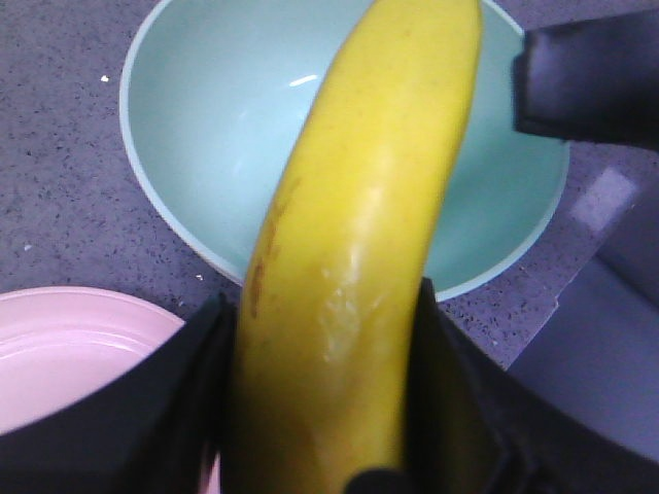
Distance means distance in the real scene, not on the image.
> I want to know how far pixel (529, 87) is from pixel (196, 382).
Just about 4.3 in.
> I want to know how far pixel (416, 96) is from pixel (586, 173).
Just about 11.0 in.
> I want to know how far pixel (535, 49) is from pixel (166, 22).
Just about 6.7 in.
